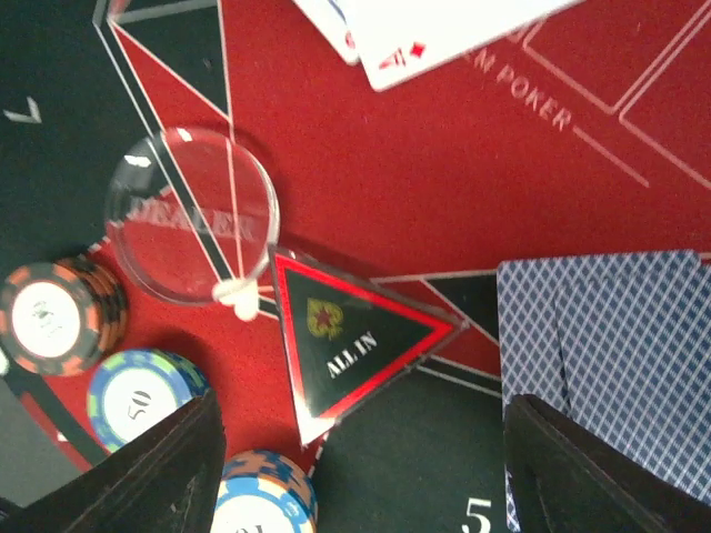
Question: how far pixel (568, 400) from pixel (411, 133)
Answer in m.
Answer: about 0.098 meters

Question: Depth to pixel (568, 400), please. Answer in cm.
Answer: about 13.3 centimeters

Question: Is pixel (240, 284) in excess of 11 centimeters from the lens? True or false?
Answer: true

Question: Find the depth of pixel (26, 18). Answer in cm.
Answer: about 16.2 centimeters

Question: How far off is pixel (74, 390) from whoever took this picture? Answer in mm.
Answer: about 165 millimeters

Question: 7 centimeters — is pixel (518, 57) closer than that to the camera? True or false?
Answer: false

